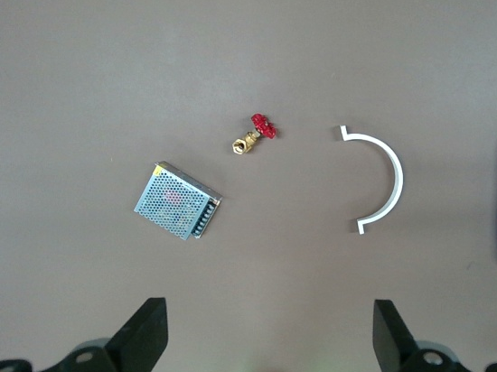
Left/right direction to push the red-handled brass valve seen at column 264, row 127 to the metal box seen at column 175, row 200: left.
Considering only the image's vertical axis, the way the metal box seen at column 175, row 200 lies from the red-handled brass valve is down.
